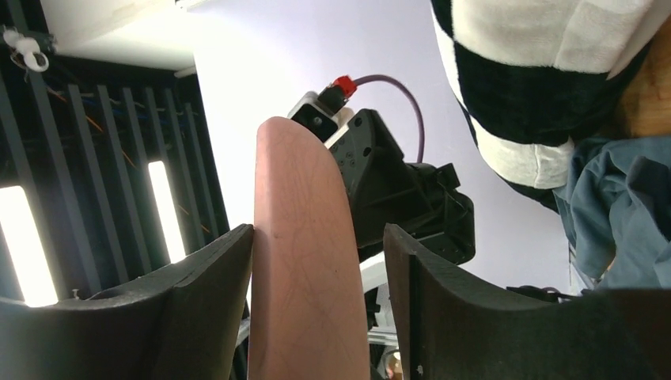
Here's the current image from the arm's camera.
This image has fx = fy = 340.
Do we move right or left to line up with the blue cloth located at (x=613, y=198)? right
